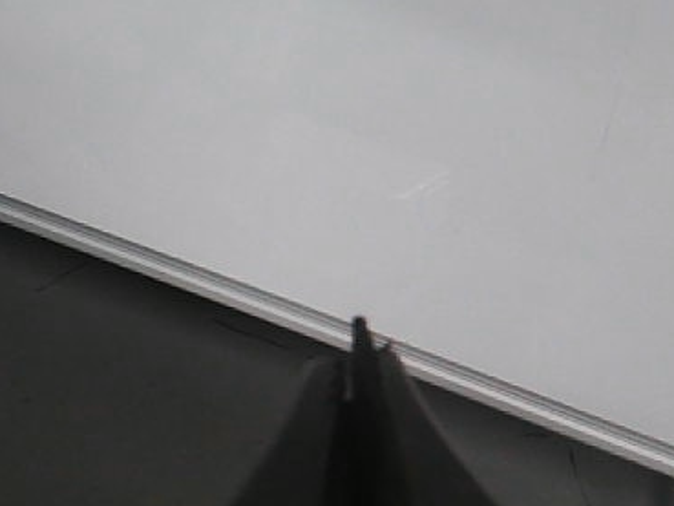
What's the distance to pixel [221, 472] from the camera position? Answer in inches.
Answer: 46.0in.
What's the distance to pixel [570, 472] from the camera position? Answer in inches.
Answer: 46.8in.
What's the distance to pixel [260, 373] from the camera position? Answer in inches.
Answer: 48.0in.
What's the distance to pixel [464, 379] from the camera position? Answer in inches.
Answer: 19.0in.
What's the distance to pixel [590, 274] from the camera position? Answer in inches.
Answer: 16.8in.
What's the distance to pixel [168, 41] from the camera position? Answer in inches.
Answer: 17.0in.
